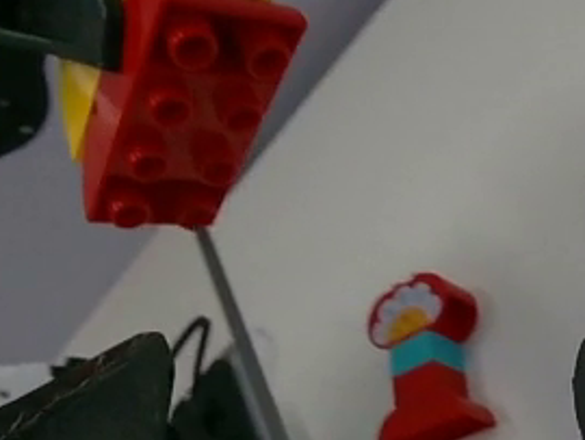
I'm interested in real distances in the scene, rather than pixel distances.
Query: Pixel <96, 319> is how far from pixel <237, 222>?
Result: ~206 mm.
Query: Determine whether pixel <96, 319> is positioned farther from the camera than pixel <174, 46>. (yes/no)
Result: Yes.
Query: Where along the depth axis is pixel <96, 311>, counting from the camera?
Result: ~867 mm.
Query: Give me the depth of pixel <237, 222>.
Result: ~750 mm.
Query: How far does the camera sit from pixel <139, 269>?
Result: ~832 mm.
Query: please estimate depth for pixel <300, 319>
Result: ~634 mm.
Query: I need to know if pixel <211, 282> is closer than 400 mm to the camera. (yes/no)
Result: No.
